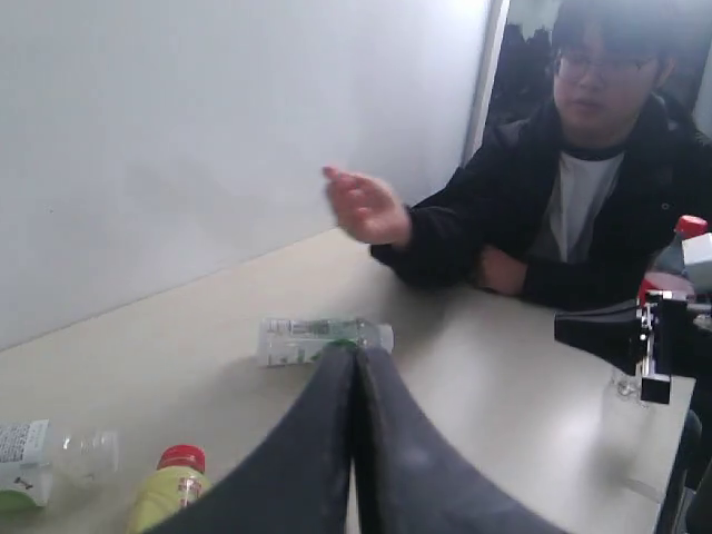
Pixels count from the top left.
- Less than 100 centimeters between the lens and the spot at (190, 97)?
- Yes.
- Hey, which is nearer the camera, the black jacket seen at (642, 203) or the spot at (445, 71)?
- Looks like the black jacket seen at (642, 203).
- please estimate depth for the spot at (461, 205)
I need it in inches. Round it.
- Approximately 38 inches.
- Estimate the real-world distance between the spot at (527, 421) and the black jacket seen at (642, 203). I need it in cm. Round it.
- Close to 44 centimeters.
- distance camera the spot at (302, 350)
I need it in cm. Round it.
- Roughly 70 centimeters from the viewpoint.
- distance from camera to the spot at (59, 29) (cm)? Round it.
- Roughly 62 centimeters.
